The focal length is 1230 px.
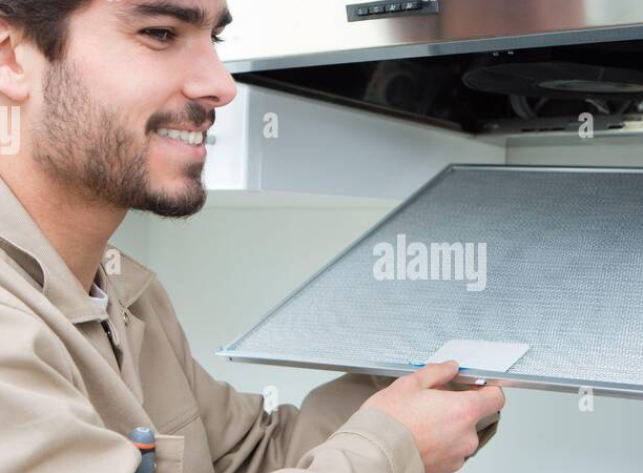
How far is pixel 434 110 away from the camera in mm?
1413

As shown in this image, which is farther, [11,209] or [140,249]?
[140,249]

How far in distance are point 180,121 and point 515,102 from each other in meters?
0.48

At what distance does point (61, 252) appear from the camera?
1.05 m

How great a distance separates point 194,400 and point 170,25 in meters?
0.38

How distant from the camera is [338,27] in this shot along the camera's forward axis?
1102 mm

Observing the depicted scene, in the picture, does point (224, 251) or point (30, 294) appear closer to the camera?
point (30, 294)

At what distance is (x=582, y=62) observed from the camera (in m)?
1.13

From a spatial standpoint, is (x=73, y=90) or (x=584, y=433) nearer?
(x=73, y=90)

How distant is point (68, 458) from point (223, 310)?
101 centimetres

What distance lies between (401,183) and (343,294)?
0.30 meters

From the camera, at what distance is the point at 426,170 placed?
4.80 ft

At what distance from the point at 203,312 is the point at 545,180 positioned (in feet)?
2.46

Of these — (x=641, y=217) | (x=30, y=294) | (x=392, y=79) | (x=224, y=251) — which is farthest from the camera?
(x=224, y=251)

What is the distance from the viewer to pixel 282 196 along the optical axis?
1.39 metres

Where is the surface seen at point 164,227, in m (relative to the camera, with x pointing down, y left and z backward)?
(-0.01, 0.24, -1.88)

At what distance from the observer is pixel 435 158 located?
4.85 feet

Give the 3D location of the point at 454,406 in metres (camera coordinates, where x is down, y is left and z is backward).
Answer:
(0.14, -0.11, -0.98)

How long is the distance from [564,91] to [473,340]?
0.35 metres

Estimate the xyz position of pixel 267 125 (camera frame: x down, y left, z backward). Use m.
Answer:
(-0.11, 0.05, -1.27)

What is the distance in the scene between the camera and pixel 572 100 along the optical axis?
4.38ft

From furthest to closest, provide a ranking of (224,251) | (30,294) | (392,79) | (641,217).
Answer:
(224,251) > (392,79) > (641,217) > (30,294)

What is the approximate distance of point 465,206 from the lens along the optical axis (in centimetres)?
122
